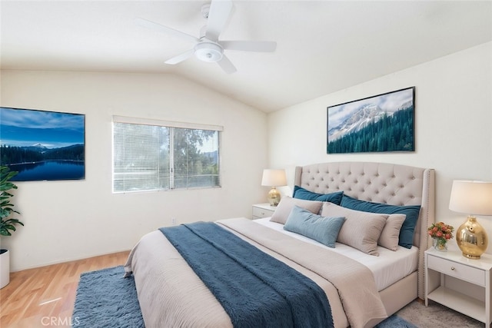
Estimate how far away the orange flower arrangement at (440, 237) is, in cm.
210.2
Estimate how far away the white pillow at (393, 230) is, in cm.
222.3
